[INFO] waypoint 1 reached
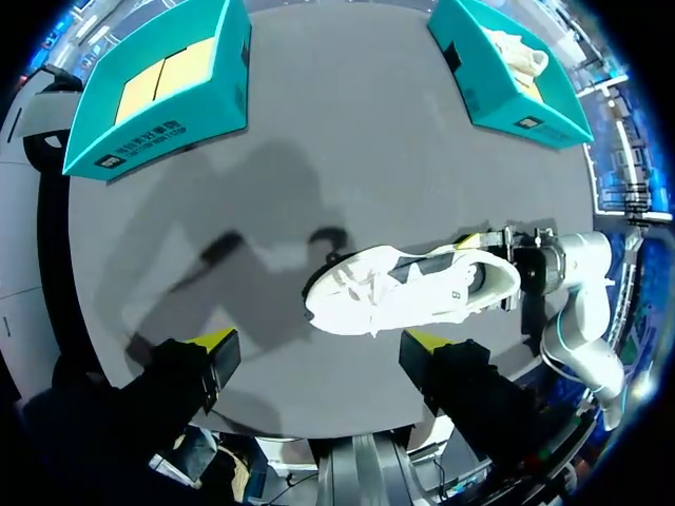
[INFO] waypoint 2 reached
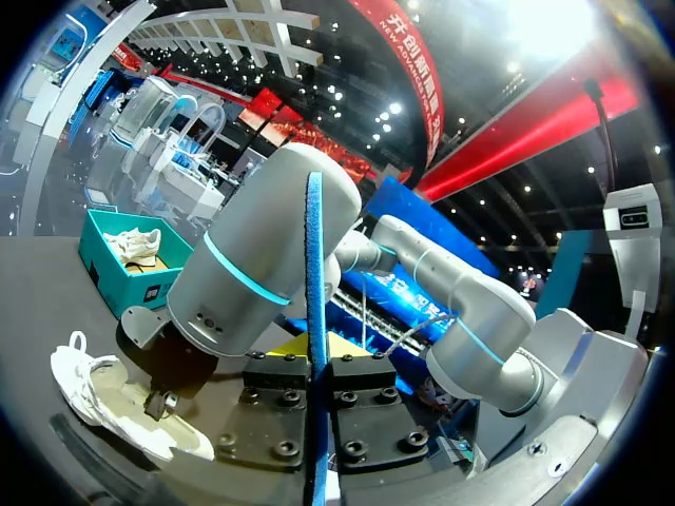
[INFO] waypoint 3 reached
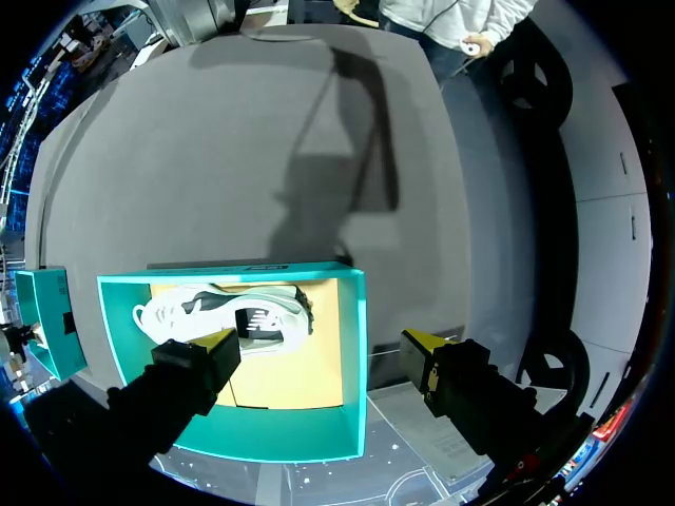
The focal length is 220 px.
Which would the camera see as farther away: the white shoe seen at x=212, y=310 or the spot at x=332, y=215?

the spot at x=332, y=215

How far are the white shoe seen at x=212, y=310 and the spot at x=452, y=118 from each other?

approximately 60.9 cm

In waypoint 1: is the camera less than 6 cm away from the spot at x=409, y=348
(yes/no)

no

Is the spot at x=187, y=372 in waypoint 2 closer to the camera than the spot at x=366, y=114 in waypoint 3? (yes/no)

yes

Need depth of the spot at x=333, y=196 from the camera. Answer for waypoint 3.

approximately 36.5 cm

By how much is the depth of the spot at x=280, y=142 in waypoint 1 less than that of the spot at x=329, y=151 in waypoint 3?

6.4 cm

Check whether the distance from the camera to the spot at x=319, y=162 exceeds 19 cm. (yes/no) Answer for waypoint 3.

yes

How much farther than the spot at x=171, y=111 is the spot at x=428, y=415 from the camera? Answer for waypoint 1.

approximately 18.3 cm

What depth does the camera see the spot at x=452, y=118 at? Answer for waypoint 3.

approximately 40.1 cm

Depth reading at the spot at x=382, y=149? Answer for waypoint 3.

approximately 37.5 cm

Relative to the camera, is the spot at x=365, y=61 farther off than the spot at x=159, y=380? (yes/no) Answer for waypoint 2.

yes

